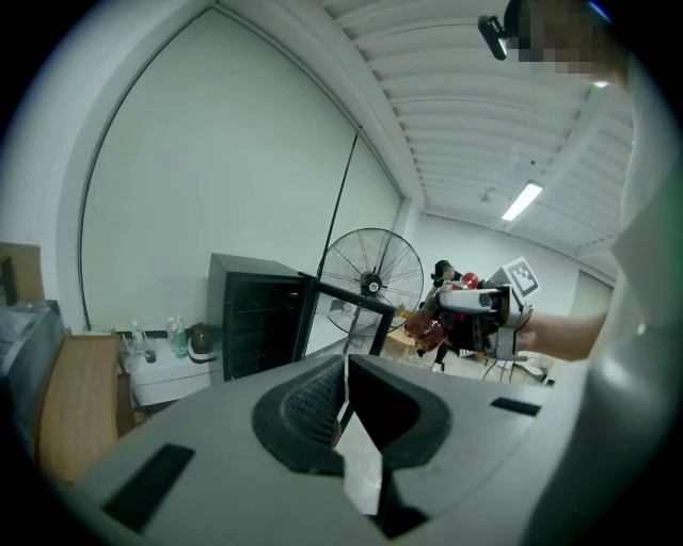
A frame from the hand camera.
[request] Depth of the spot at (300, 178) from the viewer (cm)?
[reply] I'd estimate 115.4 centimeters.
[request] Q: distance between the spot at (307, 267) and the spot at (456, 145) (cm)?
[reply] About 237.8 centimeters.
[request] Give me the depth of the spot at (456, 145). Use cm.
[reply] Roughly 148.9 centimeters from the viewpoint.
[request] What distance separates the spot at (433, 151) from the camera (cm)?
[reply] Depth: 178.7 centimeters.
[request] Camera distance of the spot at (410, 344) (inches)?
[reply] It's about 67.8 inches away.
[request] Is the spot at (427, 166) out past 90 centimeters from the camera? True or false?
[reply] true
